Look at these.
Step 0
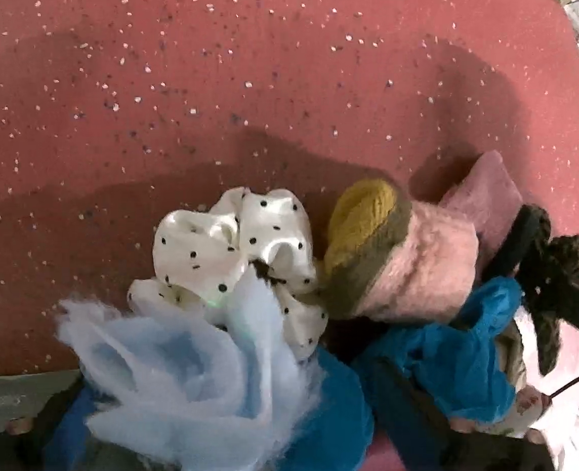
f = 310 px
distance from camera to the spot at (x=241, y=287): 8.3 centimeters
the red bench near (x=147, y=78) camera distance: 12.9 centimeters
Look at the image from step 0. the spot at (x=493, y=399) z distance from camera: 10.0 centimeters
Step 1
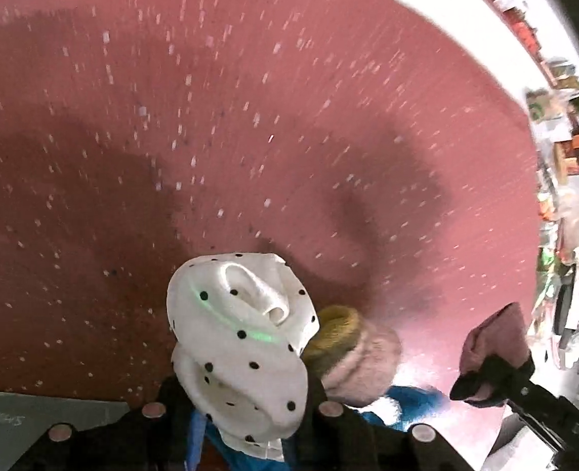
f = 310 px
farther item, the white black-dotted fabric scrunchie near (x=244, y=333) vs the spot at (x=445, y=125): The spot at (x=445, y=125)
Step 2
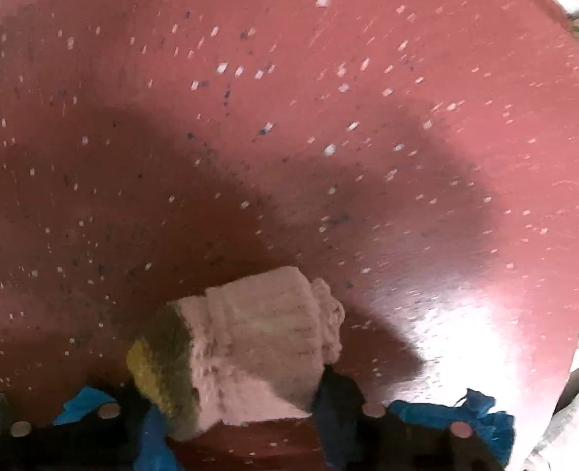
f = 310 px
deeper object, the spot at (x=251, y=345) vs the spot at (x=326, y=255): The spot at (x=326, y=255)
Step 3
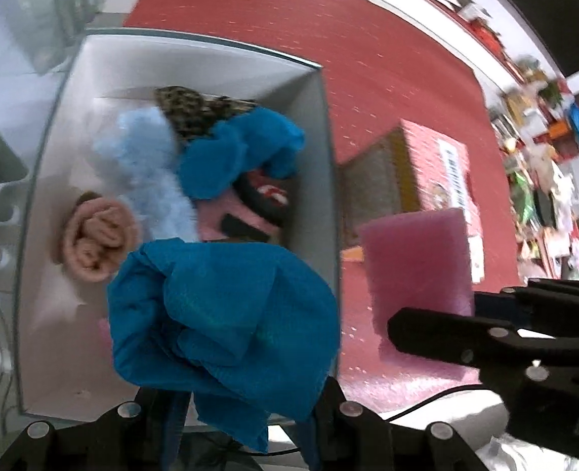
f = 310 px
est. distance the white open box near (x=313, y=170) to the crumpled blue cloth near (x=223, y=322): 19.5 centimeters
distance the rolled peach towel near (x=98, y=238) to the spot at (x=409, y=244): 17.3 centimeters
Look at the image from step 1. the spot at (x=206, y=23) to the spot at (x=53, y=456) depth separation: 13.6 centimeters
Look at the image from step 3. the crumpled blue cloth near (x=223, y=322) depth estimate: 6.7 centimeters
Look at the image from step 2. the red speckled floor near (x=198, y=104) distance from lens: 11.7 centimeters
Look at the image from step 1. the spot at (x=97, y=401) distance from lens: 13.7 centimeters
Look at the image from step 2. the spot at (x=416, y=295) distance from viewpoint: 15.0 centimeters
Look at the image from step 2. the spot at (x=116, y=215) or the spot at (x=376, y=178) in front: The spot at (x=116, y=215)
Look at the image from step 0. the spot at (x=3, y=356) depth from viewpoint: 11.6 centimeters
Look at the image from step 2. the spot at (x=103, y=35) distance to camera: 10.2 centimeters
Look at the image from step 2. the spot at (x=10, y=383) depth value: 10.2 centimeters
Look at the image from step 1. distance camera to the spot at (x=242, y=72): 18.7 centimeters
